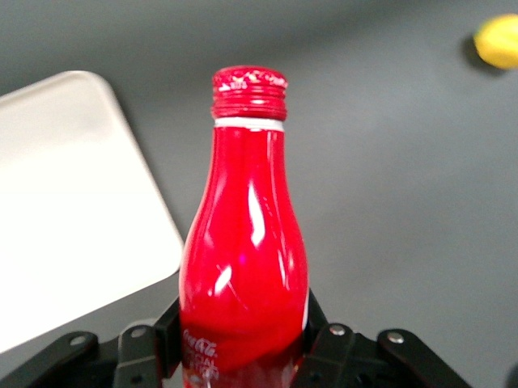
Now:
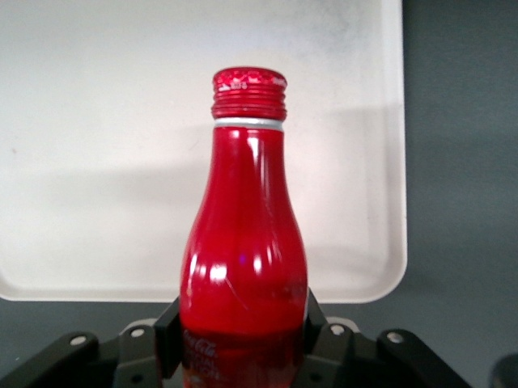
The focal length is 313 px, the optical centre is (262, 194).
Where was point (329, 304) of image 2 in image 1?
[157, 283]
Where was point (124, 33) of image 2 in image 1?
out of view
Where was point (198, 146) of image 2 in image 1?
[48, 217]
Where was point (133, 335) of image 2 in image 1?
on the gripper
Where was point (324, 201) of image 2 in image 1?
[131, 225]
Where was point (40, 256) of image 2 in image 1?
out of view
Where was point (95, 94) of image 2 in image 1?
out of view
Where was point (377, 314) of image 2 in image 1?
hidden
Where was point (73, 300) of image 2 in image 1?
out of view
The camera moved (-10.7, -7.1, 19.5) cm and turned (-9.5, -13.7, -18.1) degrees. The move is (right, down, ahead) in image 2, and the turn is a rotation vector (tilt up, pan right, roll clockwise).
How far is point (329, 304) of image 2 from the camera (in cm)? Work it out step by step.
In image 1: (157, 283)
Lens distortion: small
Corrected for the turn = (157, 283) rotated by (9.5, 13.7, 18.1) degrees = (223, 204)
Shift in x = 223 − 329 = -106 px
Pixels from centre = 223 − 262 = -39 px
Depth = (focal length × move right − pixels from centre × move ahead) / shift = (313 × (-10.7) − (-39) × 19.5) / (-106) = (-3349.1 − (-760.5)) / (-106) = -2588.6 / (-106) = 24.4 cm
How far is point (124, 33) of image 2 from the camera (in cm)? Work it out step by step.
In image 1: out of view, so can't triangulate
Estimated depth ≈ 22.0 cm
